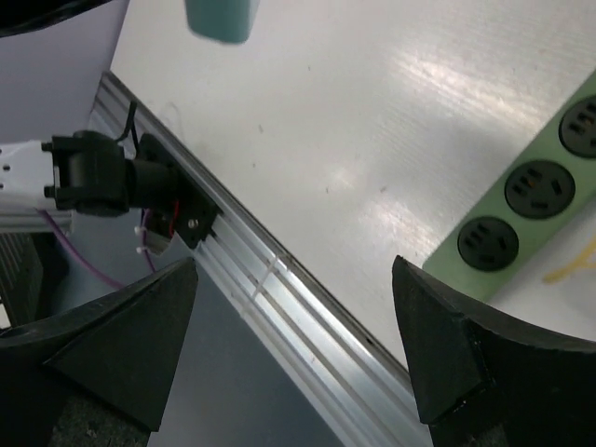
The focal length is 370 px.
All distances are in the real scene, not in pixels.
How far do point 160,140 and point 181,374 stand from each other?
1.069ft

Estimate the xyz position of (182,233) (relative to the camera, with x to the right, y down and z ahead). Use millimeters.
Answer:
(-160, 15, 477)

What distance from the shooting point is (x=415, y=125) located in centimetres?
29.8

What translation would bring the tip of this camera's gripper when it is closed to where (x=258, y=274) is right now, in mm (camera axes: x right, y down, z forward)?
(-46, 39, 255)

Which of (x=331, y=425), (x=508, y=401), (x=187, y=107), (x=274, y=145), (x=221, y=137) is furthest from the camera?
(x=187, y=107)

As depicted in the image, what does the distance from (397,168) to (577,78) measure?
13.2 centimetres

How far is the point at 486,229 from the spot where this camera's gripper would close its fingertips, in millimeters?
153

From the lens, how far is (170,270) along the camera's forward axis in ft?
0.42

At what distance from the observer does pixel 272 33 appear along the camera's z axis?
15.57 inches

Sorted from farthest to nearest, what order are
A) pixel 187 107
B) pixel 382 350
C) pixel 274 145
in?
pixel 187 107
pixel 274 145
pixel 382 350

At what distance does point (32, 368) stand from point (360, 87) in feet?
1.05

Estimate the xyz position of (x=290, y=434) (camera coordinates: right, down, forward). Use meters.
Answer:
(-0.016, 0.220, 0.375)

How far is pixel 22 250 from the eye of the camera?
79.0 cm

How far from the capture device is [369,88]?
323 mm

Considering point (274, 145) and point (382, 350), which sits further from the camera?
point (274, 145)

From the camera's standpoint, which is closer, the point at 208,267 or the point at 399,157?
the point at 399,157

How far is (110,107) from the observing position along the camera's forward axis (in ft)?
2.04

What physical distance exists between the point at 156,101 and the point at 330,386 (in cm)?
45.5

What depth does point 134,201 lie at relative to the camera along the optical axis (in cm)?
44.2

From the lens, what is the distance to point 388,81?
0.31 metres

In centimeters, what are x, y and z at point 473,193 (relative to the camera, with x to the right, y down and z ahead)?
(12.5, -2.1, 27.0)

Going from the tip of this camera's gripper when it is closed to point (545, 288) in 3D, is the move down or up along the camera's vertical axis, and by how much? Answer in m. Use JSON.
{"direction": "down", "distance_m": 0.026}

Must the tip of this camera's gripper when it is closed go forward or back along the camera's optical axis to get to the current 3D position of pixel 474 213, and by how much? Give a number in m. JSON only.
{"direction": "forward", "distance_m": 0.096}

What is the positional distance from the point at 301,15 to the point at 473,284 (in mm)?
305

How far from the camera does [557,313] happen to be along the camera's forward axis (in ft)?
0.78

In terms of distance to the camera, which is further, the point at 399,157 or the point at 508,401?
the point at 399,157

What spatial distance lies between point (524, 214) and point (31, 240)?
85.9 centimetres
